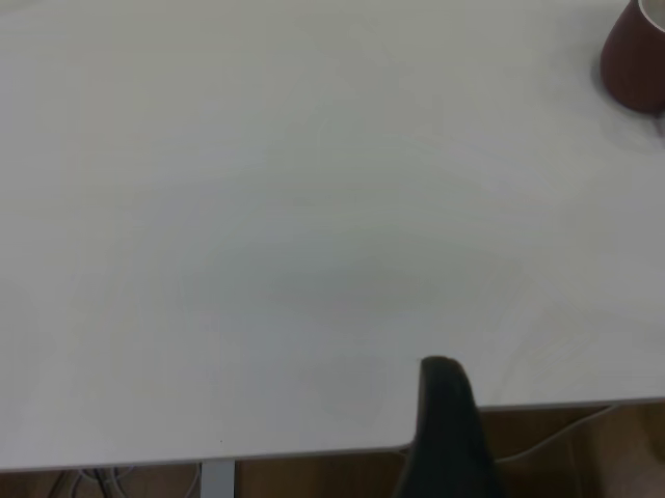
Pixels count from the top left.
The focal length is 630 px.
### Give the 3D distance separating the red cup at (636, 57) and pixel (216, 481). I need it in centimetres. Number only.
82.1

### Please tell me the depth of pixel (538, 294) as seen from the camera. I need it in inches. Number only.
19.3

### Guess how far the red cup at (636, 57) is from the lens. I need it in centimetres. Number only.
51.8

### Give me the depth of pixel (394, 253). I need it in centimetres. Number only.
50.6

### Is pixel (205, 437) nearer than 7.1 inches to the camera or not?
No.

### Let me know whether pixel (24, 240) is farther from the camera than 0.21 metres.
Yes.

